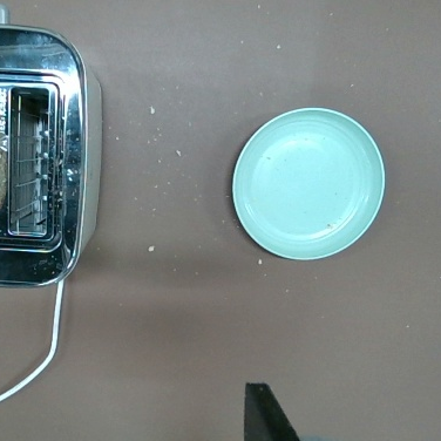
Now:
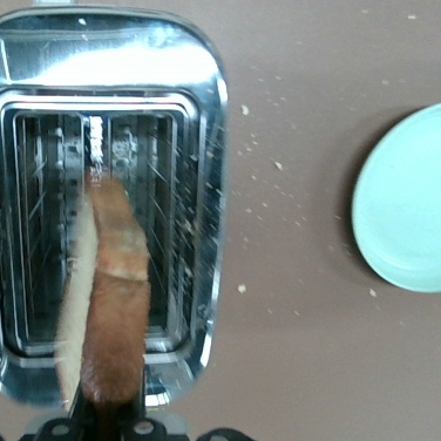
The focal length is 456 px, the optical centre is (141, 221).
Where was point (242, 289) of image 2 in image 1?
[151, 249]
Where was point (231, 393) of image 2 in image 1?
[144, 337]
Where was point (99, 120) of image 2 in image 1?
[3, 91]
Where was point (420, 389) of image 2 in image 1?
[307, 351]
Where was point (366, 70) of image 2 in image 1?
[245, 85]
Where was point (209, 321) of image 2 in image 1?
[76, 229]
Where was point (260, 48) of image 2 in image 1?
[163, 66]
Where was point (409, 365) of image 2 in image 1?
[296, 328]
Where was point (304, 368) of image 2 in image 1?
[205, 322]
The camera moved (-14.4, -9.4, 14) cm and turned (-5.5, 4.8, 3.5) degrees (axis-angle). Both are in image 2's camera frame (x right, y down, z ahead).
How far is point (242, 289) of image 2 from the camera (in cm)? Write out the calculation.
Same point in image 1: (151, 249)
Lens distortion: small
With the camera's turn undone = (151, 249) rotated by (5.5, -4.8, -3.5) degrees = (113, 206)
Shift in x = 113 - 242 = -129 px
Pixels from centre = 113 - 141 = -28 px
Depth = (focal length · move right - pixels from centre · move ahead) / shift = (456 · (-14.4) - (-28) · 14) / (-129) = (-6566.4 - (-392)) / (-129) = -6174.4 / (-129) = 47.9 cm
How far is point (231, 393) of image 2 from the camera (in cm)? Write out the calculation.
Same point in image 1: (144, 337)
Lens distortion: small
With the camera's turn undone = (144, 337) rotated by (5.5, -4.8, -3.5) degrees = (112, 292)
Shift in x = 112 - 231 = -119 px
Pixels from centre = 112 - 141 = -29 px
Depth = (focal length · move right - pixels from centre · move ahead) / shift = (456 · (-14.4) - (-29) · 14) / (-119) = (-6566.4 - (-406)) / (-119) = -6160.4 / (-119) = 51.8 cm
